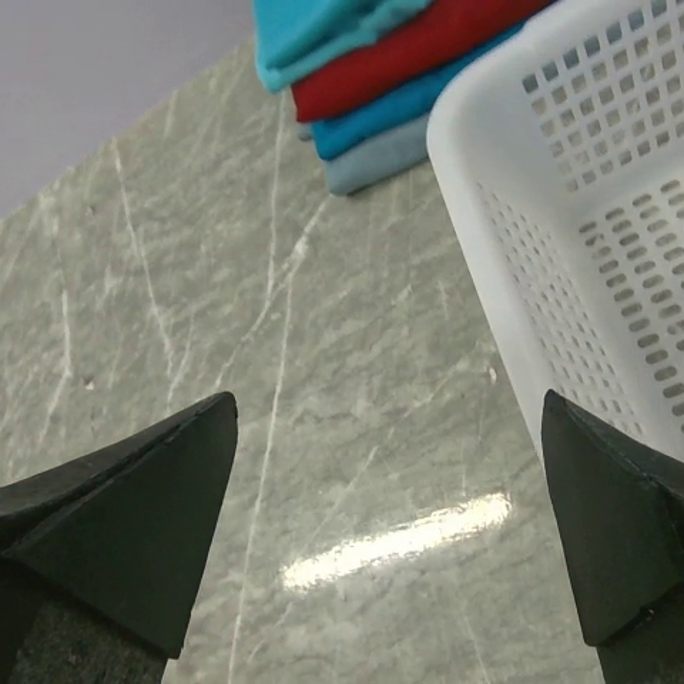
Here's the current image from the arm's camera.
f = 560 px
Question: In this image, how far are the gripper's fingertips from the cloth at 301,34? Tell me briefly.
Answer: The gap is 28.5 centimeters.

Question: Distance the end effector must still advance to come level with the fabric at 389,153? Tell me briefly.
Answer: Around 26.3 centimeters to go.

